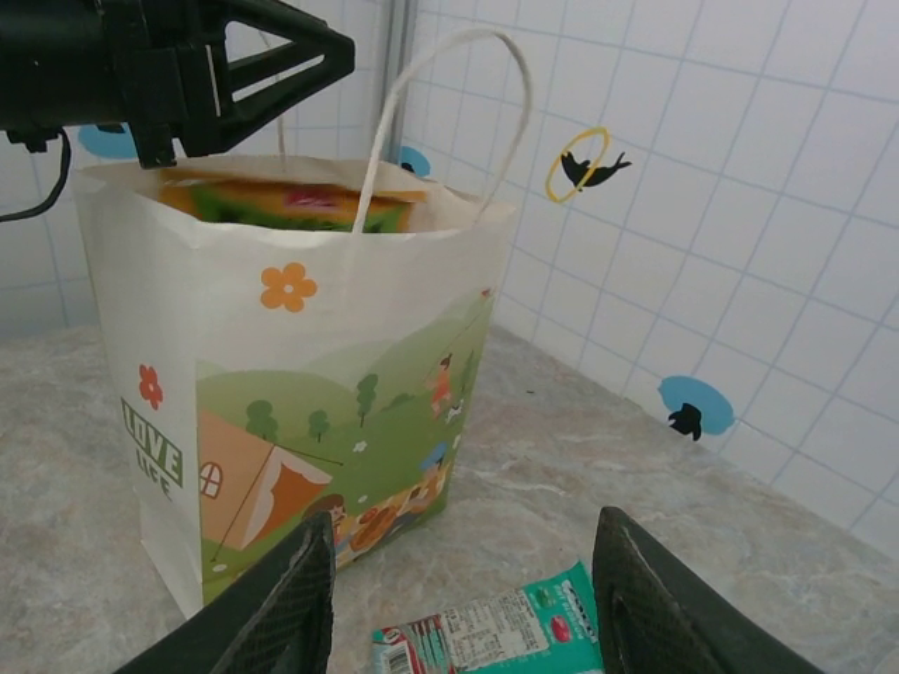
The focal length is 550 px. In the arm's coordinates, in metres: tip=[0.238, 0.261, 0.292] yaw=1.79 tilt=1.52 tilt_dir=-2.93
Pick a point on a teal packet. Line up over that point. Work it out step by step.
Teal packet: at (492, 635)
Where the gripper would land: below the picture
Gap right in the picture ≈ 0.056 m
Gap up in the picture ≈ 0.142 m
Picture right, in the arm's axes = (cos(yaw), sin(yaw)) = (cos(1.79), sin(1.79)) = (-0.217, 0.976)
Picture up, in the arm's axes = (-sin(yaw), cos(yaw)) = (-0.976, -0.217)
Move = gap right · picture right + gap up · picture up = 0.056 · (-0.217, 0.976) + 0.142 · (-0.976, -0.217) = (-0.151, 0.024) m
Goal = tip + move = (0.238, 0.261) + (-0.151, 0.024) = (0.087, 0.285) m
Distance to move = √((-0.151)² + 0.024²) = 0.153 m
Lined up before moving (within 0.02 m)? 0.153 ≥ 0.02, so no
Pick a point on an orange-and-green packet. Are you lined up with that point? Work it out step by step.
Orange-and-green packet: at (281, 204)
Where the gripper would land: below the picture
Gap right in the picture ≈ -0.115 m
Gap up in the picture ≈ 0.286 m
Picture right, in the arm's axes = (cos(yaw), sin(yaw)) = (cos(1.79), sin(1.79)) = (-0.217, 0.976)
Picture up, in the arm's axes = (-sin(yaw), cos(yaw)) = (-0.976, -0.217)
Move = gap right · picture right + gap up · picture up = -0.115 · (-0.217, 0.976) + 0.286 · (-0.976, -0.217) = (-0.254, -0.174) m
Goal = tip + move = (0.238, 0.261) + (-0.254, -0.174) = (-0.016, 0.087) m
Distance to move = √((-0.254)² + (-0.174)²) = 0.308 m
Lined up (within 0.02 m)? 0.308 ≥ 0.02, so no
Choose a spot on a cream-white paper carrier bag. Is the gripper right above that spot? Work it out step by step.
Cream-white paper carrier bag: at (323, 407)
Where the gripper would land: below the picture
Gap right in the picture ≈ -0.060 m
Gap up in the picture ≈ 0.176 m
Picture right, in the arm's axes = (cos(yaw), sin(yaw)) = (cos(1.79), sin(1.79)) = (-0.217, 0.976)
Picture up, in the arm's axes = (-sin(yaw), cos(yaw)) = (-0.976, -0.217)
Move = gap right · picture right + gap up · picture up = -0.060 · (-0.217, 0.976) + 0.176 · (-0.976, -0.217) = (-0.159, -0.097) m
Goal = tip + move = (0.238, 0.261) + (-0.159, -0.097) = (0.079, 0.164) m
Distance to move = √((-0.159)² + (-0.097)²) = 0.186 m
Lined up (within 0.02 m)? 0.186 ≥ 0.02, so no
